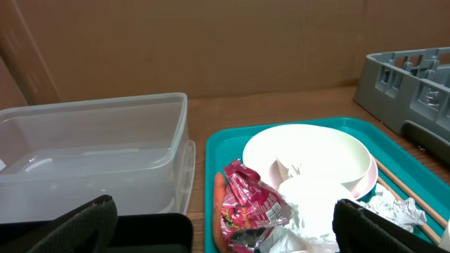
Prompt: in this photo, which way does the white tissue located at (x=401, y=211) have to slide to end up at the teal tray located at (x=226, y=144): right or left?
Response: left

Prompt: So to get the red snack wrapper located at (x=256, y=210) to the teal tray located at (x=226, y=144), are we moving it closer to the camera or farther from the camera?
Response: farther

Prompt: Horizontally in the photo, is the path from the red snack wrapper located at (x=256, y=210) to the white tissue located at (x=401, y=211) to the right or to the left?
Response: right

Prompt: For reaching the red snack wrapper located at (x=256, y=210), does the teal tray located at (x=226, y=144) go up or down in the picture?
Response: down

